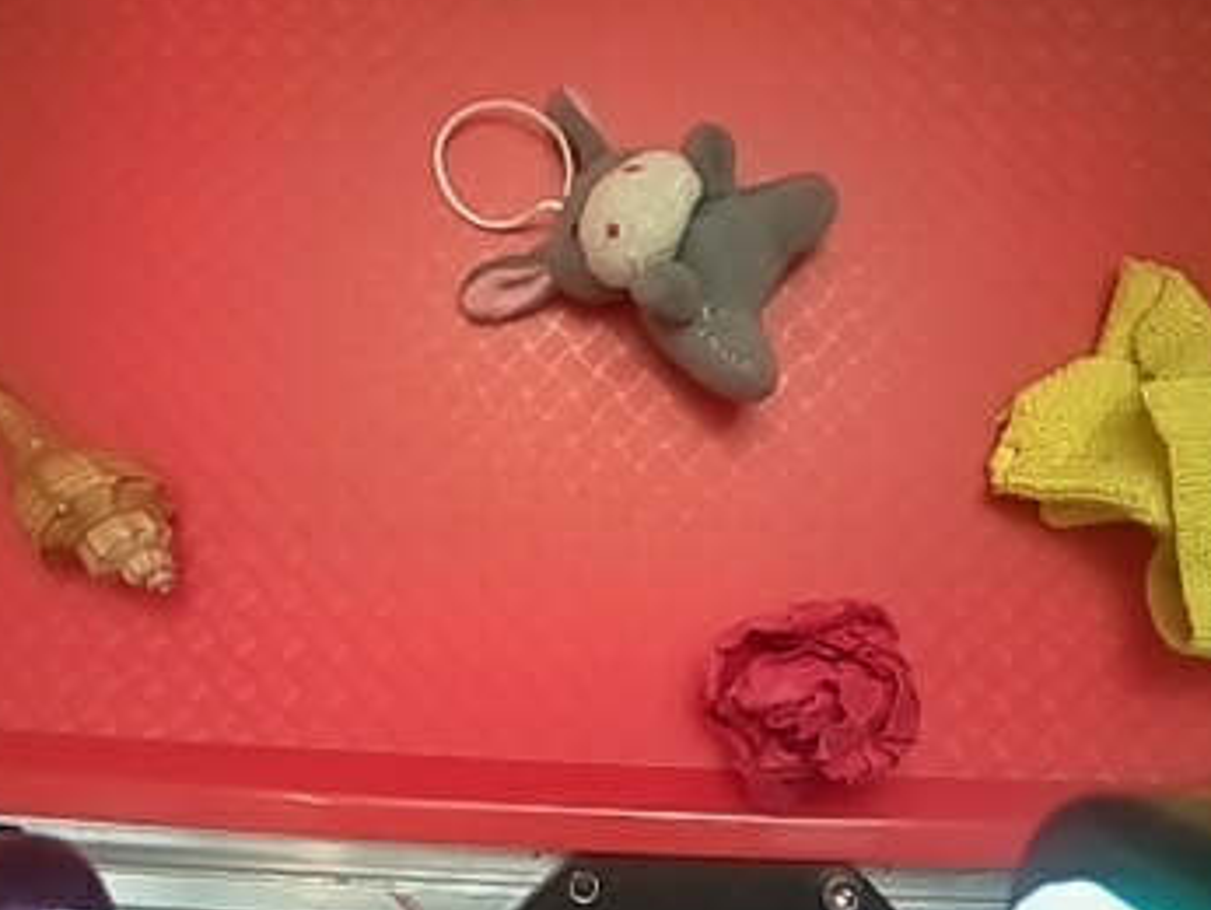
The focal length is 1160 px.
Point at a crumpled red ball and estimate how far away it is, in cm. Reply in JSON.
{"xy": [813, 698], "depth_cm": 25.3}
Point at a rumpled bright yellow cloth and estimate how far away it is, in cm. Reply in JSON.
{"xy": [1174, 467], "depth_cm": 25.0}
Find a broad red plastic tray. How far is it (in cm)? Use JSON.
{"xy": [173, 656], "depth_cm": 28.6}
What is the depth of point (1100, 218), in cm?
30.0
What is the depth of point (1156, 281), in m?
0.280
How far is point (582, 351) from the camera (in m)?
0.294
